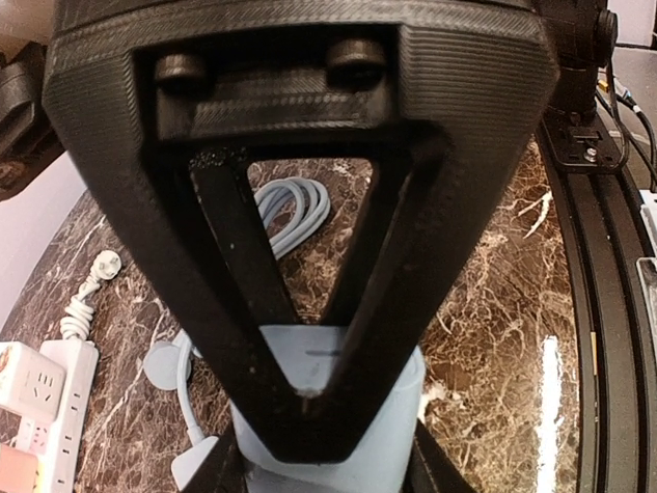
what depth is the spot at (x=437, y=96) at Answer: 1.3 in
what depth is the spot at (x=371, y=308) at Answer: 2.0 in
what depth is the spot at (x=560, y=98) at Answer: 10.9 in
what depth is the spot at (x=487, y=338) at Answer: 8.1 in
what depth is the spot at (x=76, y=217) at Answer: 19.5 in
